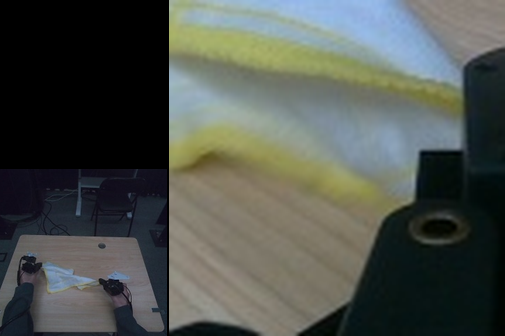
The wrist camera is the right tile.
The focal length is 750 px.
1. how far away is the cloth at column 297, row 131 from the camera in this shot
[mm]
178
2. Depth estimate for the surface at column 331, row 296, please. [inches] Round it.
7
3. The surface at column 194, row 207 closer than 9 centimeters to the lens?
no
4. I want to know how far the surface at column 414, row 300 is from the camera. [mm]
64
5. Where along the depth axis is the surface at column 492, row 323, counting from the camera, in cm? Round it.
6
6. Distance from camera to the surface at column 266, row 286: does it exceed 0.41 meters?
no
